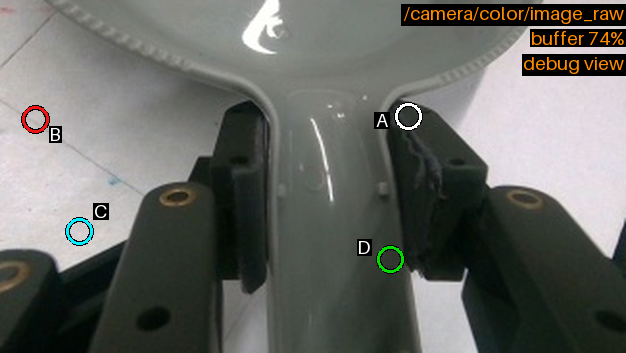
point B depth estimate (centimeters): 11.1
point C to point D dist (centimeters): 8.2
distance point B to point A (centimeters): 9.9
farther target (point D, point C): point C
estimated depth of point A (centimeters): 9.7
